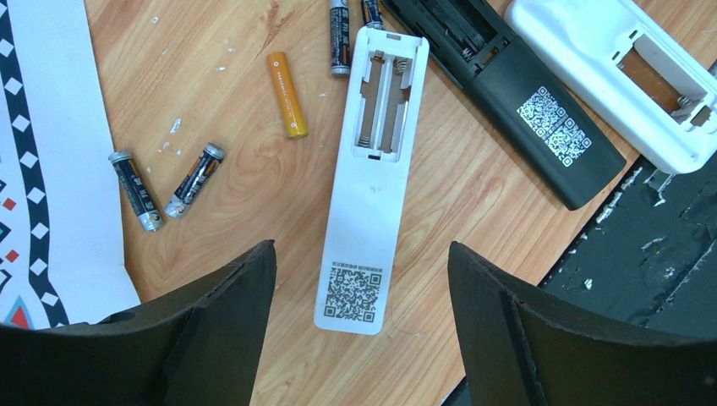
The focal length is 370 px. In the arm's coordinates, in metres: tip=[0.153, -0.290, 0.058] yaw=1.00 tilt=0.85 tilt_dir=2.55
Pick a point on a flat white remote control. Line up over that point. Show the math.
Flat white remote control: pixel (373, 194)
Spot straight below the gripper: (359, 239)
Error right in the picture ~ 0.006 m
Error up in the picture ~ 0.022 m
Picture right, in the arm's axes = (cos(yaw), sin(yaw)) = (cos(1.00), sin(1.00)) = (0.540, 0.841)
Picture up, in the arm's axes = (-sin(yaw), cos(yaw)) = (-0.841, 0.540)
Move = error right * picture right + error up * picture up = 0.006 * (0.540, 0.841) + 0.022 * (-0.841, 0.540) = (-0.015, 0.017) m
Target = tip + move = (0.153, -0.290) + (-0.015, 0.017) = (0.138, -0.273) m
Length of the move = sqrt((-0.015)**2 + 0.017**2) = 0.023 m
Lined up to begin with (within 0.02 m)? 0.023 >= 0.02, so no
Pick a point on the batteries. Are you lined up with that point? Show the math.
Batteries: pixel (286, 94)
Spot straight below the gripper: (359, 239)
Error right in the picture ~ -0.037 m
Error up in the picture ~ 0.071 m
Picture right, in the arm's axes = (cos(yaw), sin(yaw)) = (cos(1.00), sin(1.00)) = (0.540, 0.841)
Picture up, in the arm's axes = (-sin(yaw), cos(yaw)) = (-0.841, 0.540)
Move = error right * picture right + error up * picture up = -0.037 * (0.540, 0.841) + 0.071 * (-0.841, 0.540) = (-0.080, 0.007) m
Target = tip + move = (0.153, -0.290) + (-0.080, 0.007) = (0.073, -0.283) m
Length of the move = sqrt((-0.080)**2 + 0.007**2) = 0.080 m
Lined up (within 0.02 m)? 0.080 >= 0.02, so no
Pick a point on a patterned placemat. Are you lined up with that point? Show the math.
Patterned placemat: pixel (51, 152)
Spot straight below the gripper: (359, 239)
Error right in the picture ~ -0.156 m
Error up in the picture ~ 0.040 m
Picture right, in the arm's axes = (cos(yaw), sin(yaw)) = (cos(1.00), sin(1.00)) = (0.540, 0.841)
Picture up, in the arm's axes = (-sin(yaw), cos(yaw)) = (-0.841, 0.540)
Move = error right * picture right + error up * picture up = -0.156 * (0.540, 0.841) + 0.040 * (-0.841, 0.540) = (-0.118, -0.110) m
Target = tip + move = (0.153, -0.290) + (-0.118, -0.110) = (0.035, -0.400) m
Length of the move = sqrt((-0.118)**2 + (-0.110)**2) = 0.161 m
Lined up (within 0.02 m)? 0.161 >= 0.02, so no
